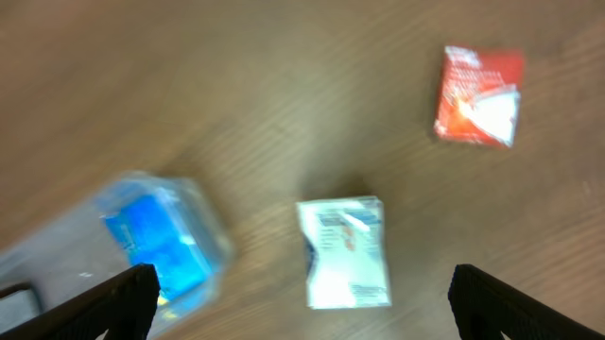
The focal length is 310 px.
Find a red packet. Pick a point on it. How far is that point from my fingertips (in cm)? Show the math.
Where the fingertips would meet: at (299, 281), depth: about 9.5 cm
Red packet: at (479, 95), depth: about 29.0 cm
Ahead = object depth - fingertip depth = 29.0 - 9.5 = 19.5 cm
Right of the fingertips: about 17.2 cm
Down from the fingertips: about -10.4 cm
Distance = sqrt(ahead^2 + right^2 + down^2) = sqrt(19.5^2 + 17.2^2 + (-10.4)^2) = 28.0 cm
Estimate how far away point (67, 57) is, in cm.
36.2
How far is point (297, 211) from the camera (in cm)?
34.4
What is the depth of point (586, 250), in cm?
31.6
